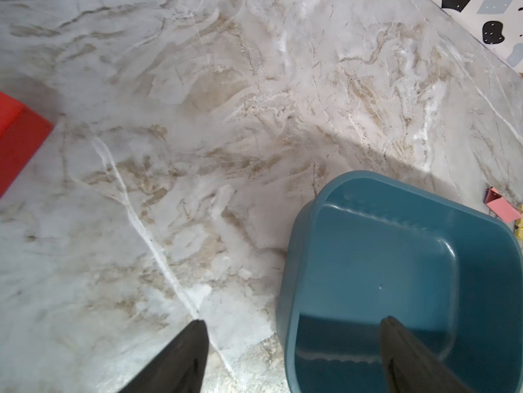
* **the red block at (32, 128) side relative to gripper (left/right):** Left.
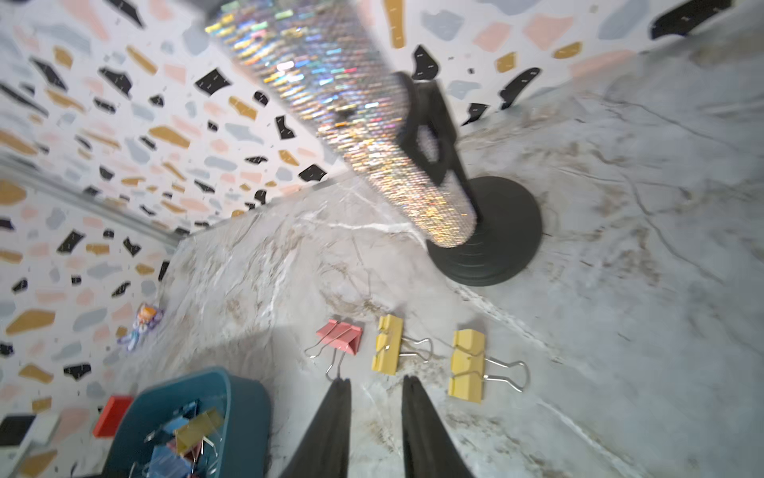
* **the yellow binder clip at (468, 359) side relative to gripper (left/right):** Right.
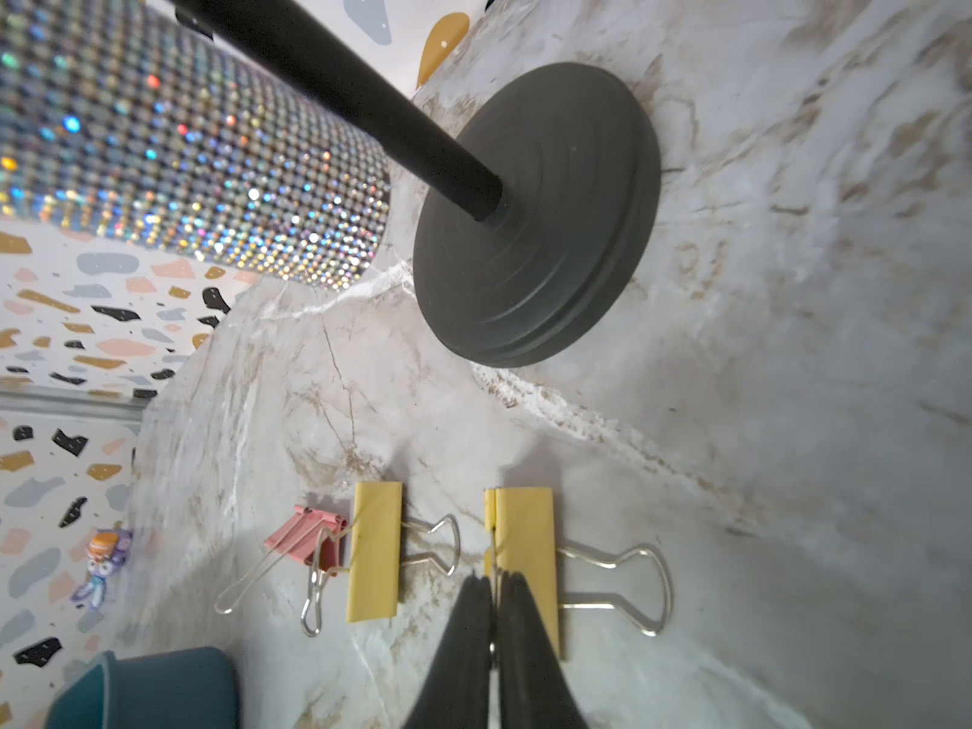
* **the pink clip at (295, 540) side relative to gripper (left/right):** Left.
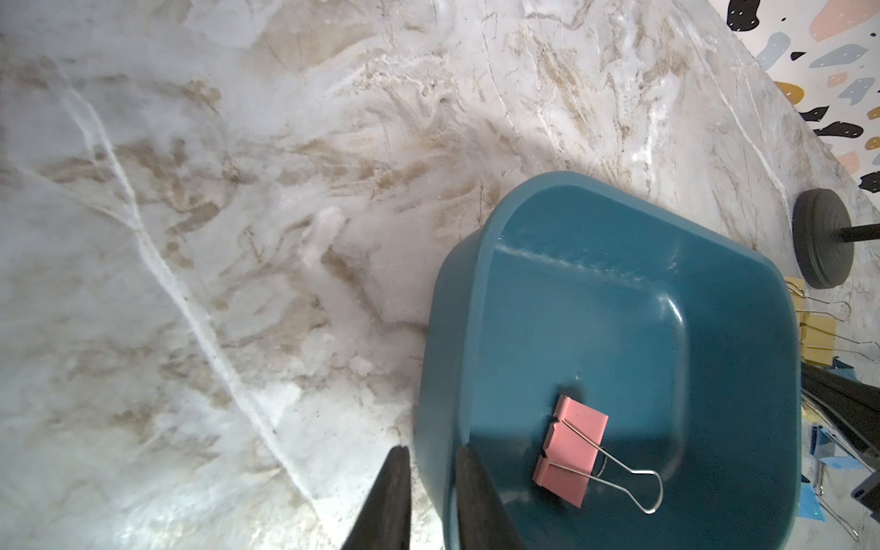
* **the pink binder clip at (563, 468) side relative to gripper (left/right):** Right.
